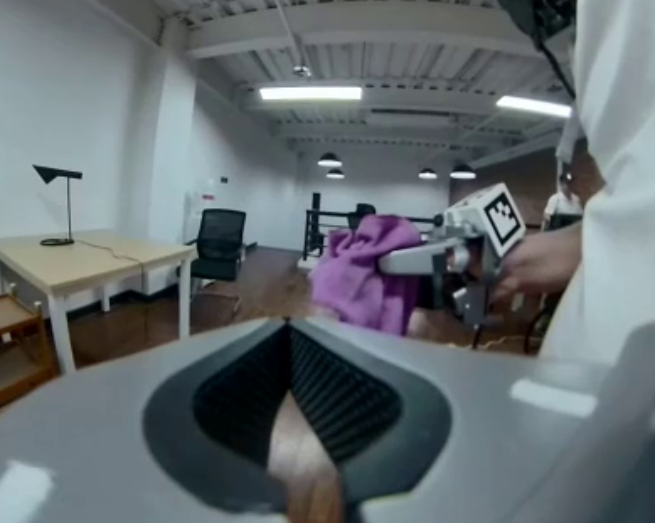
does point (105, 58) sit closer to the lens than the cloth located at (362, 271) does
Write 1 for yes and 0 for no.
0
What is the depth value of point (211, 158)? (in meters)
Point (211, 158) sits about 2.882 meters away.
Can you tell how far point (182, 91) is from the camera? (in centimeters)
Point (182, 91) sits about 177.6 centimeters away.
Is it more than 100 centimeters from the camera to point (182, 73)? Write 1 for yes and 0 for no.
1
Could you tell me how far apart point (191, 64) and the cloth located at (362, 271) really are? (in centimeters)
That's roughly 280.2 centimeters.
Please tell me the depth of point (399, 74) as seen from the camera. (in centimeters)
About 292.4 centimeters from the camera.
